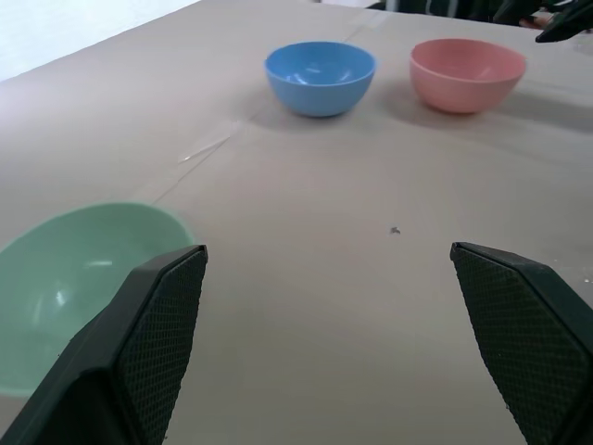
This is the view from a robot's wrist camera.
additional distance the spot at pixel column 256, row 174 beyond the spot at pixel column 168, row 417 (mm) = 294
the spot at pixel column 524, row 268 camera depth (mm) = 75
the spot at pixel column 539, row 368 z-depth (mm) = 67
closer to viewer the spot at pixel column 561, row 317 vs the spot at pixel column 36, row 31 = spot at pixel column 561, row 317
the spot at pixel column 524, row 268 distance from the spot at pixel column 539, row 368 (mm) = 19
